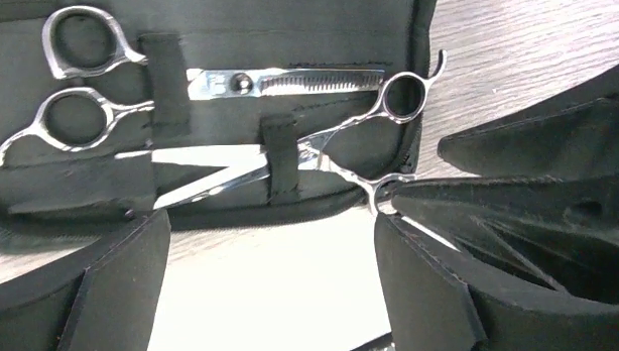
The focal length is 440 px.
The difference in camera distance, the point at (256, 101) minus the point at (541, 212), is 5 cm.
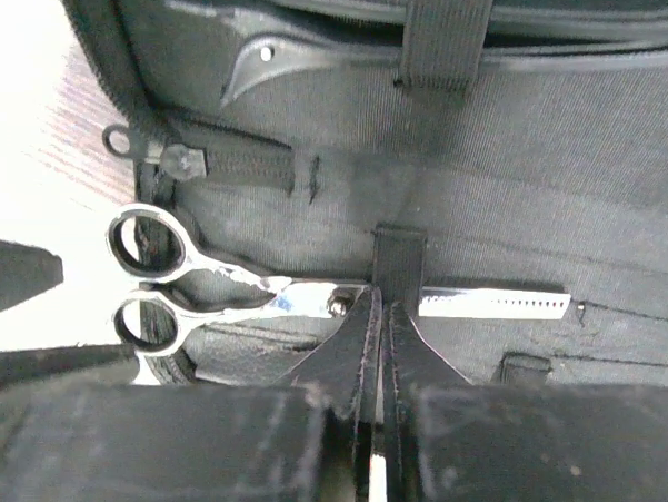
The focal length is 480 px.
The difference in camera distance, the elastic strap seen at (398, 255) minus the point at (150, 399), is 11 cm.
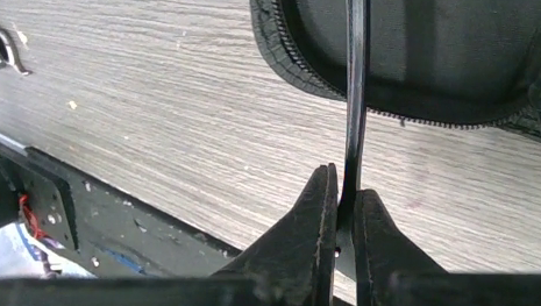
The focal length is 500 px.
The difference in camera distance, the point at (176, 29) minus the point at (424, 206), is 7 cm.
